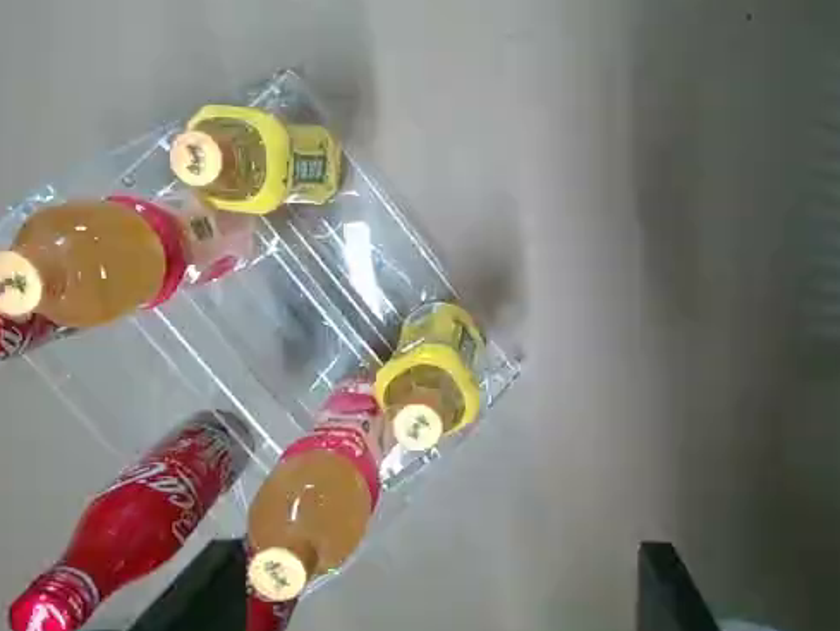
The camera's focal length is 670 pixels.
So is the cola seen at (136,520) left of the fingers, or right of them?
Left.
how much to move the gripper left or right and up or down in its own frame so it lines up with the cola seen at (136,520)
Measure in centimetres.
Move the gripper 16.9 centimetres to the left and 6.4 centimetres down.
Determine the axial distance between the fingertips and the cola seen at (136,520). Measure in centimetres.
16.8 centimetres or so.
